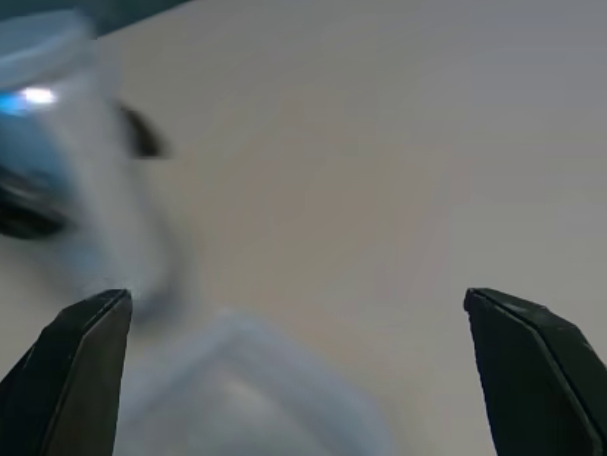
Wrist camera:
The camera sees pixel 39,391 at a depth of 8.1 cm.
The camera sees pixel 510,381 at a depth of 10.4 cm.
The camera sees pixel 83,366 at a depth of 9.1 cm.
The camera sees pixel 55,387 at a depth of 8.1 cm.
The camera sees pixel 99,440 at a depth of 9.6 cm.
